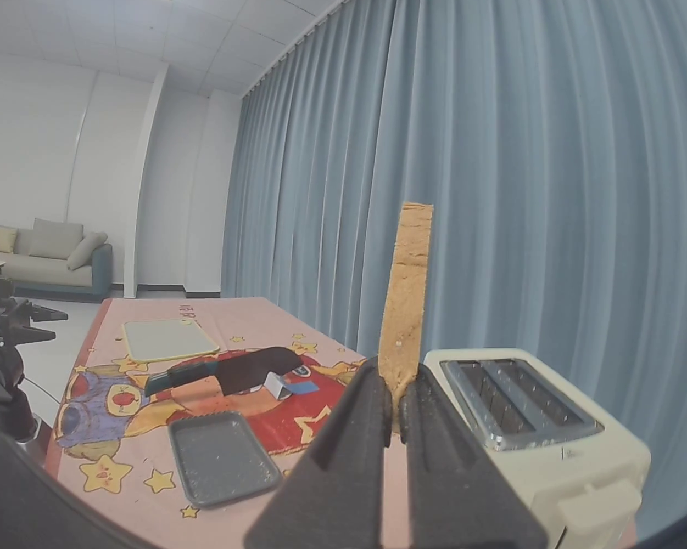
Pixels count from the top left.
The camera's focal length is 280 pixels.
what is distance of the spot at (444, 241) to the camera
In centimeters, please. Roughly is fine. I'd estimate 102 cm.
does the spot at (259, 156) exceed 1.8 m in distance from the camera Yes.
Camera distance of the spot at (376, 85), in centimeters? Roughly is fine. Somewhere near 129 cm.
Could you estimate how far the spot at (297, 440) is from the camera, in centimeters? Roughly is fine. Depth: 39 cm.
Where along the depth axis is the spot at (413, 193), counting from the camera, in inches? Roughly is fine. 45 in from the camera.
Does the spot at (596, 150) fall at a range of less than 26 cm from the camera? No.
